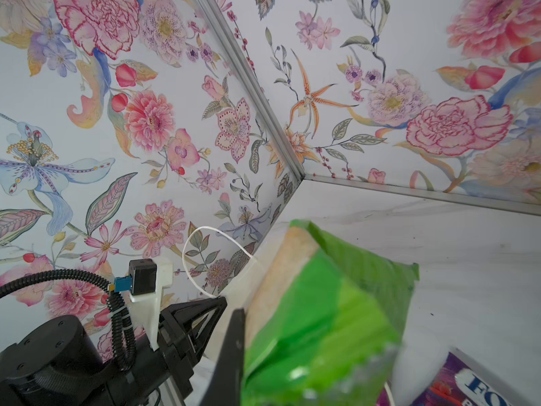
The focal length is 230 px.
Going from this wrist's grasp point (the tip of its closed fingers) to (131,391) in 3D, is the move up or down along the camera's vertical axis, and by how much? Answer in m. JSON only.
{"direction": "down", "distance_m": 0.143}

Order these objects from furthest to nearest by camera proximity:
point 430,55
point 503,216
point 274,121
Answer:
point 274,121 → point 503,216 → point 430,55

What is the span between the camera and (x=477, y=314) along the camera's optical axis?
44.0 centimetres

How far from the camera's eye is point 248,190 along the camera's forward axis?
76.5 cm

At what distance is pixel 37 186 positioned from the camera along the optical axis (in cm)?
38.9

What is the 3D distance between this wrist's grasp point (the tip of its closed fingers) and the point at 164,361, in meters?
0.23

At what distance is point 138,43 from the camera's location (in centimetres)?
46.1

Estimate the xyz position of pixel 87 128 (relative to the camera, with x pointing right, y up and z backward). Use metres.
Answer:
(-0.386, 0.148, -0.427)

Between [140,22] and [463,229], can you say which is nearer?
[140,22]

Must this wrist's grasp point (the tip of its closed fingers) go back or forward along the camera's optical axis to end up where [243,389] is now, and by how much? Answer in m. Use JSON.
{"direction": "back", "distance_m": 0.031}

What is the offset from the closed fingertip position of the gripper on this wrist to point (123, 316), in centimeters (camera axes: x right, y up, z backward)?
(-15.2, -7.3, -14.5)

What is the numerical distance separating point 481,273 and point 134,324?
1.909 feet

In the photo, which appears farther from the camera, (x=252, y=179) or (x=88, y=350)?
(x=252, y=179)

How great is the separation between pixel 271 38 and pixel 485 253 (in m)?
0.62

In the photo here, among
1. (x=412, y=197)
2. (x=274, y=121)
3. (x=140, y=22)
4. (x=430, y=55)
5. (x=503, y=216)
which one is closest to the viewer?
(x=430, y=55)

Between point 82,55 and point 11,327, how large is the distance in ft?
1.74

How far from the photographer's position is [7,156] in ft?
1.15

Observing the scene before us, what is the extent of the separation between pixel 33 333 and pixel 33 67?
0.43 metres

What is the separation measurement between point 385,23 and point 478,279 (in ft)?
1.52

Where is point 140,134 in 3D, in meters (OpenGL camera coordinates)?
(-0.312, 0.152, -0.500)

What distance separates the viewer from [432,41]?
1.337 ft

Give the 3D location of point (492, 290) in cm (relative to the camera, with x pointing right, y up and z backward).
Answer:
(37.8, -14.0, -45.2)

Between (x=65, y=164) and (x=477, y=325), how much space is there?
804 mm

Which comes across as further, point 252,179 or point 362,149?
point 252,179

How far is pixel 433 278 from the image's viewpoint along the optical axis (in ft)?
1.64

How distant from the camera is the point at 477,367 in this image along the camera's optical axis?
1.325 feet

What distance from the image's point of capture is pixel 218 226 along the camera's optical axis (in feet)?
2.32
